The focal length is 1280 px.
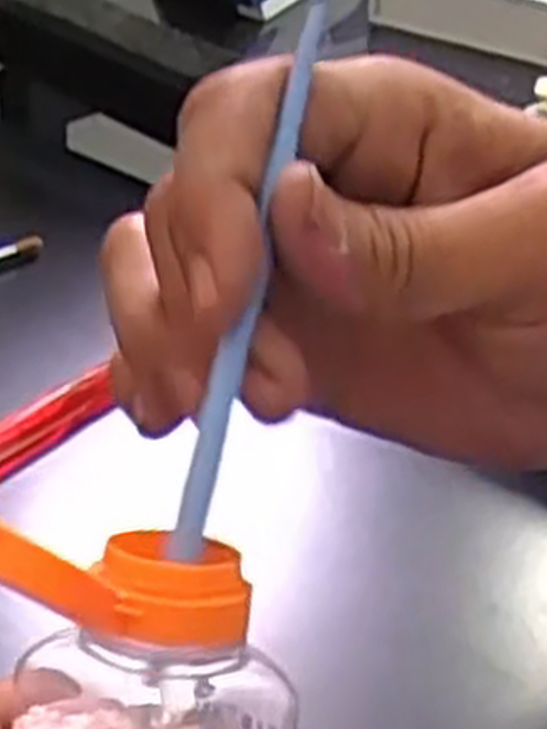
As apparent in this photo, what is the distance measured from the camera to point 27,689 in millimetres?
238

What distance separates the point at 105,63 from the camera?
59.8 centimetres

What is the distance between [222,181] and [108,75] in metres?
0.378

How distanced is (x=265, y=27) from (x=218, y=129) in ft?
1.183

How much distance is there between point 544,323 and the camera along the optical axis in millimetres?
264

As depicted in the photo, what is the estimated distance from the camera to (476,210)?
0.261 m

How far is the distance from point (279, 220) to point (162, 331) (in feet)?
0.132

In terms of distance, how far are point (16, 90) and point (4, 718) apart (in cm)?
48.1

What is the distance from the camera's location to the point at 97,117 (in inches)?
23.52

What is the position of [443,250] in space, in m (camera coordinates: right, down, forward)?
(0.034, -0.023, 0.258)

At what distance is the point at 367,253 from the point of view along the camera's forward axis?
253 millimetres

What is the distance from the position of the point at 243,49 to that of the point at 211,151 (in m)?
0.358

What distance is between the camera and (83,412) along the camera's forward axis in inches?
17.49

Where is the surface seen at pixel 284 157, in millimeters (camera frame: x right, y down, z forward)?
(2, -41, 252)

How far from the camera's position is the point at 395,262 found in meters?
0.255

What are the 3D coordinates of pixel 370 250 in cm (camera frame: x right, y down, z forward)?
(1.9, -2.3, 25.4)

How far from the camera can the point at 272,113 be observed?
25.2 cm
